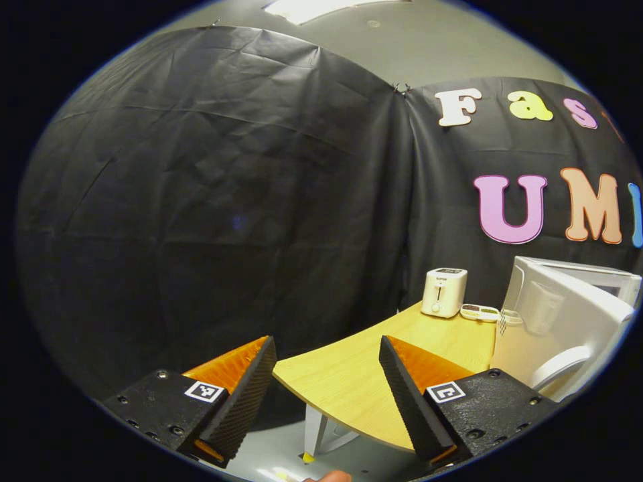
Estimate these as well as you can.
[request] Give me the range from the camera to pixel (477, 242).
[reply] 67.7 centimetres
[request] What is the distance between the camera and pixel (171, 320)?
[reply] 39.0 centimetres
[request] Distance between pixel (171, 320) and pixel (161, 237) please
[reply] 22.8 centimetres
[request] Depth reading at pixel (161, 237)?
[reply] 38.2 centimetres
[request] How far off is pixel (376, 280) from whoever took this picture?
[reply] 79.3 centimetres
